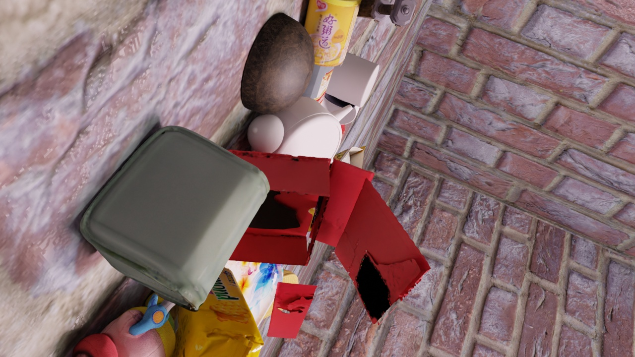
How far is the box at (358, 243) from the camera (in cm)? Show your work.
Edges: (229, 258), (425, 258)
Physical size ≈ 25.9 cm
Size in the image = 425 − 229 = 196 px
Focal length ≈ 460 px
Distance from the camera = focal length × physical size / size in the image = 460 × 25.9 / 196 = 60.8 cm
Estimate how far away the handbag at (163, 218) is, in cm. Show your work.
Edges: (212, 141), (130, 278)
Physical size ≈ 13.2 cm
Size in the image = √((212 − 130)² + (278 − 141)²) = 160 px
Distance from the camera = focal length × physical size / size in the image = 460 × 13.2 / 160 = 38.0 cm
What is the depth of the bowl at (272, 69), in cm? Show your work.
Edges: (292, 18), (260, 114)
Physical size ≈ 12.2 cm
Size in the image = √((292 − 260)² + (114 − 18)²) = 101 px
Distance from the camera = focal length × physical size / size in the image = 460 × 12.2 / 101 = 55.6 cm
